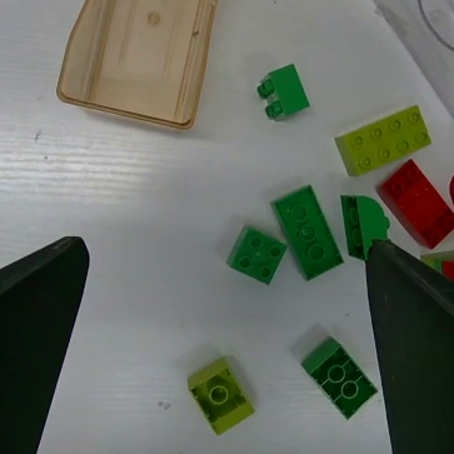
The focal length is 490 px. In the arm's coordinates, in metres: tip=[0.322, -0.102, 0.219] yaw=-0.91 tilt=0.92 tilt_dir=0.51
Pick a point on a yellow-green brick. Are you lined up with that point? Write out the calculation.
Yellow-green brick: pixel (393, 138)
Going straight down, the gripper lands at: (175, 225)
Gap right in the picture ~ 0.157 m
Gap up in the picture ~ 0.065 m
Picture right, in the arm's axes = (cos(yaw), sin(yaw)) = (cos(-0.91), sin(-0.91)) = (0.614, -0.790)
Picture up, in the arm's axes = (-sin(yaw), cos(yaw)) = (0.790, 0.614)
Move = gap right * picture right + gap up * picture up = 0.157 * (0.614, -0.790) + 0.065 * (0.790, 0.614) = (0.148, -0.084) m
Goal = tip + move = (0.322, -0.102) + (0.148, -0.084) = (0.470, -0.186) m
Distance to move = sqrt(0.148**2 + (-0.084)**2) = 0.170 m
Lined up (within 0.02 m)? 0.170 >= 0.02, so no
